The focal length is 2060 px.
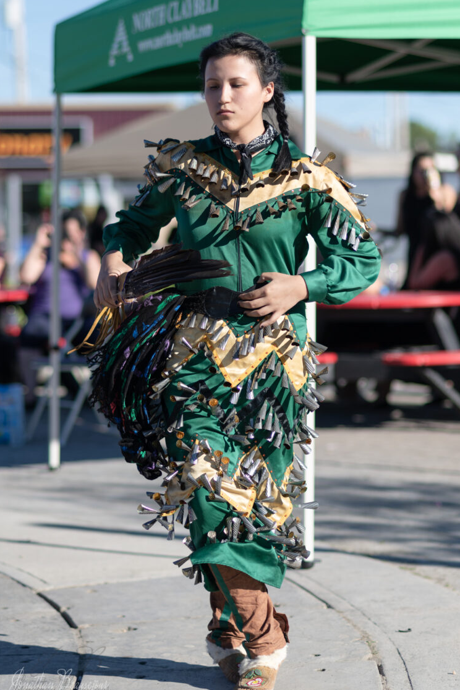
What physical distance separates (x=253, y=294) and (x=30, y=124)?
65112 mm

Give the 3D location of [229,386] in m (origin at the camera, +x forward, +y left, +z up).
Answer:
(5.98, 0.00, -0.12)

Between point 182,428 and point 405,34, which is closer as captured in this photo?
point 182,428

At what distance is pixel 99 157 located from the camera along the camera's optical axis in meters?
30.6

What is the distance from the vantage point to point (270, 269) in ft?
20.1

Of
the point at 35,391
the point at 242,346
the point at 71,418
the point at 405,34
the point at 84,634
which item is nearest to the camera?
the point at 242,346

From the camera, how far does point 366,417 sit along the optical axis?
18.9 m

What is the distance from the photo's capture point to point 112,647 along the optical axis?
7.15 metres

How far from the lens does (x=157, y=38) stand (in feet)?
38.4

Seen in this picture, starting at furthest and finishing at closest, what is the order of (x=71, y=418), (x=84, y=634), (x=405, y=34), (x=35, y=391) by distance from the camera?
(x=35, y=391), (x=71, y=418), (x=405, y=34), (x=84, y=634)

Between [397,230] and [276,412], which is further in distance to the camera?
[397,230]

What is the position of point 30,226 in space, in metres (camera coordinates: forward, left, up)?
(69.15, 6.69, 3.97)

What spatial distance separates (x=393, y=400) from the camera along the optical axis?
20.9 meters

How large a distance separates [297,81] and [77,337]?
2.93 meters

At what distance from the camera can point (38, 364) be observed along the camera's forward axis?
17973mm

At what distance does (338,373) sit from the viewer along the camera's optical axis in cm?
1686

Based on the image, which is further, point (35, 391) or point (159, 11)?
point (35, 391)

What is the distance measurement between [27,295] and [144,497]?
843 cm

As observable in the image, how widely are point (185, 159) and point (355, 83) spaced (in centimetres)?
1072

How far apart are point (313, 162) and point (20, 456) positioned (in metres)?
9.30

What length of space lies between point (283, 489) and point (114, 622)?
1.74 metres

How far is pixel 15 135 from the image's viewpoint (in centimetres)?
6921

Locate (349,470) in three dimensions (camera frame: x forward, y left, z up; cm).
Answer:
(1396, -81, -85)
